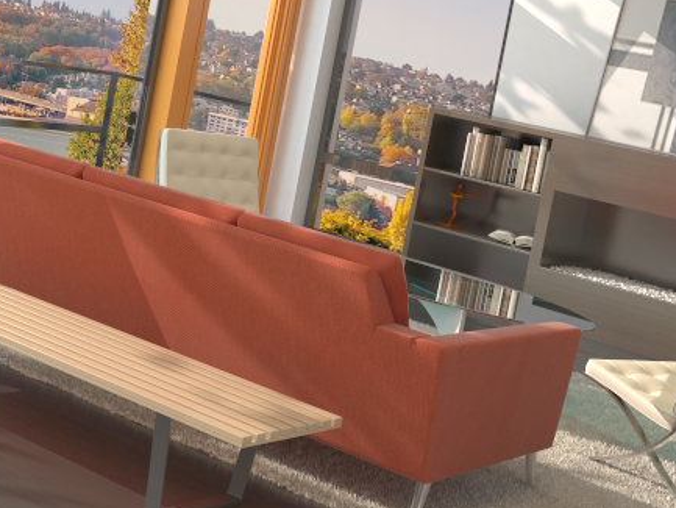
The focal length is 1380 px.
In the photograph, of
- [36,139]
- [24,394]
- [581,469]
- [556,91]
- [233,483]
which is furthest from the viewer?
[556,91]

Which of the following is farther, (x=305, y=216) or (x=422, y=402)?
(x=305, y=216)

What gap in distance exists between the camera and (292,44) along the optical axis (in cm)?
1023

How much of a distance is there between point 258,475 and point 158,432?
29.2 inches

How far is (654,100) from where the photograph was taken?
855 centimetres

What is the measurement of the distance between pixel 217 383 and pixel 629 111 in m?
4.93

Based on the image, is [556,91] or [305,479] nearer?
[305,479]

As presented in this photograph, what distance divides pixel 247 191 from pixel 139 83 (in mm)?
1712

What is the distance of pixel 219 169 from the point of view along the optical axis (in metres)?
7.83

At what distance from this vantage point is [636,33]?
28.5 feet

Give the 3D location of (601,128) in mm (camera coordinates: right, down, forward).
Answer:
(1641, -783, 8703)

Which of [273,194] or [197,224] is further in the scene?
[273,194]

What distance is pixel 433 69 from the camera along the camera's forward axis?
9866 millimetres

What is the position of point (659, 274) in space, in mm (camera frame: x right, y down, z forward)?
(1858, 108, 8206)

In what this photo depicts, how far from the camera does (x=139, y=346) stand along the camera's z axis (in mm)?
4662

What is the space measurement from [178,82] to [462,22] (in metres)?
2.06

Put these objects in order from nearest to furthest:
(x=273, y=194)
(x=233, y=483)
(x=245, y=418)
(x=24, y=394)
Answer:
(x=245, y=418)
(x=233, y=483)
(x=24, y=394)
(x=273, y=194)

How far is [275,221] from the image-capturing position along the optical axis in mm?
4666

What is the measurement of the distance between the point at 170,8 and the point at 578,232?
3.09m

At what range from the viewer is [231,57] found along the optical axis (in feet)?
32.3

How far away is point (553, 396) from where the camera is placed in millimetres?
5006

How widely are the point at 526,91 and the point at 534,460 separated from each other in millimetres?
4706

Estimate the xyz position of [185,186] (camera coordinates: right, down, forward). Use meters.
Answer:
(-0.85, -0.37, 7.64)
